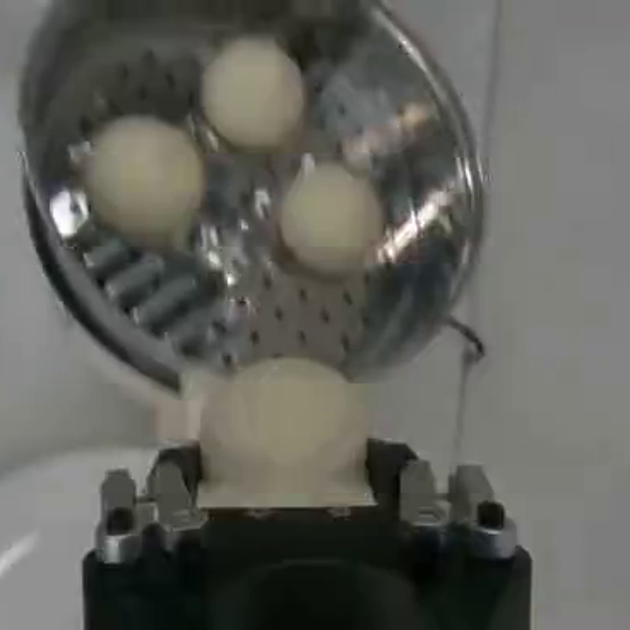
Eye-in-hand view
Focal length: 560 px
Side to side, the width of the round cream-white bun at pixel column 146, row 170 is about 2.8 inches.
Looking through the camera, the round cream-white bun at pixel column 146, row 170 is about 13.1 inches away.
